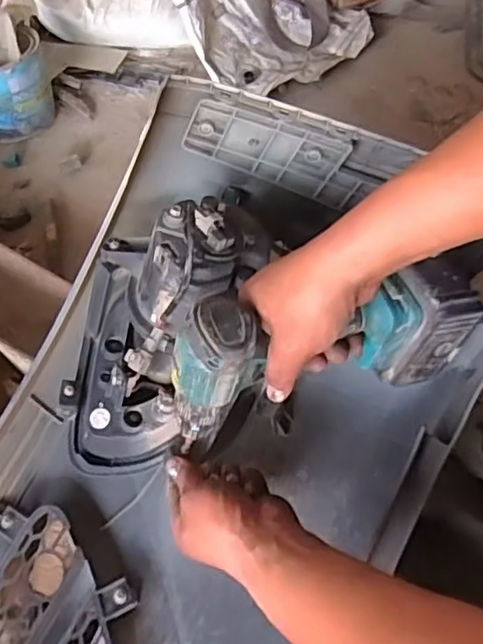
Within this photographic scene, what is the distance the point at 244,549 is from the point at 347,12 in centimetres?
109.3

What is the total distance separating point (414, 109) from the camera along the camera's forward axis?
43.11 inches

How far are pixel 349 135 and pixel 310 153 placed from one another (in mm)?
44

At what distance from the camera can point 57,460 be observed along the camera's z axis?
0.67m

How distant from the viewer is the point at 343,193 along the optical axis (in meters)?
0.63

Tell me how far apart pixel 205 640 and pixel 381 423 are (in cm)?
25.4

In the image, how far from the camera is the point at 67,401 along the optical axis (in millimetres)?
619

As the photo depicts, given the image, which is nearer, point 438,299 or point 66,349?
point 438,299

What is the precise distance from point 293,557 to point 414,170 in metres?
0.28

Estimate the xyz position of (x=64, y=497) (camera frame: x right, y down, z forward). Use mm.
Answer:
(-193, 180, 663)

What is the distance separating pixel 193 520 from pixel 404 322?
0.23 m

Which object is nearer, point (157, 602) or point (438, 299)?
point (438, 299)

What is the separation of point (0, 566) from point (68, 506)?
82 mm

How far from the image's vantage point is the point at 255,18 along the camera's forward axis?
3.577 ft

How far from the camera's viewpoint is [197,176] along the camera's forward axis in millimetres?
640

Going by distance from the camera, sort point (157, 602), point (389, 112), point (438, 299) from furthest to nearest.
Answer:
point (389, 112) → point (157, 602) → point (438, 299)

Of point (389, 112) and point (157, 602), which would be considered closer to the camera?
point (157, 602)

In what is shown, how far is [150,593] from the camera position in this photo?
0.63 m

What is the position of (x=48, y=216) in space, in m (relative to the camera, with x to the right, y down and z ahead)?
(-0.310, -0.173, 0.905)

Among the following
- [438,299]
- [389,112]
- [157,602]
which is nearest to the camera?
[438,299]

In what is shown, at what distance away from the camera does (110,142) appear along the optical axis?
1.02 metres

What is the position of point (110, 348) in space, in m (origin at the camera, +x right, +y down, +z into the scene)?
(-0.135, 0.022, 0.602)

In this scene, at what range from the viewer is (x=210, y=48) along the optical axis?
1047 millimetres
